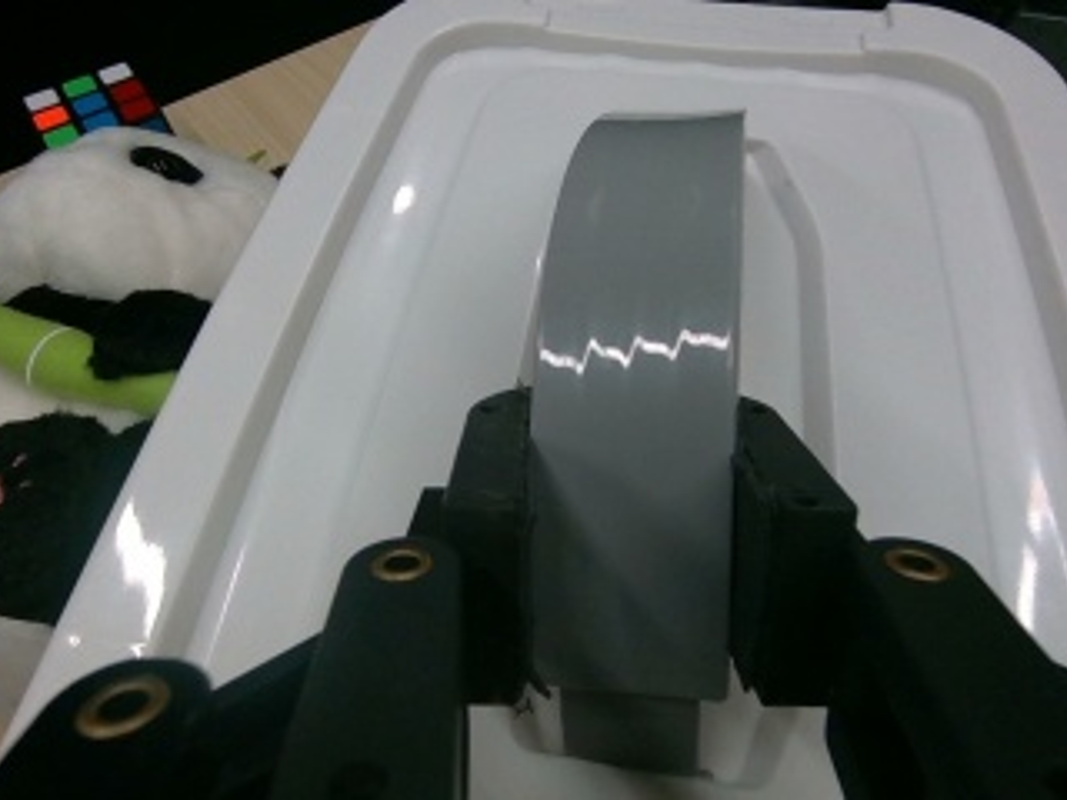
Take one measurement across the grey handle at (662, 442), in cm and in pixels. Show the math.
Physical size ≈ 2.7 cm
Opposite edges: (532, 439), (735, 445)
Size in pixels = √((735 − 532)² + (445 − 439)²) = 203 px
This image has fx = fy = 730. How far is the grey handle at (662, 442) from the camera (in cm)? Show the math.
Depth = focal length × physical size / size in pixels = 730 × 2.7 / 203 = 9.7 cm
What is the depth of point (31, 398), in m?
0.202
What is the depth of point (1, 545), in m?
0.152
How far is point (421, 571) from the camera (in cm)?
7.1
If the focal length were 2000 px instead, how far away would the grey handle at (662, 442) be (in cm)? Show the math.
Depth = focal length × physical size / size in pixels = 2000 × 2.7 / 203 = 26.6 cm
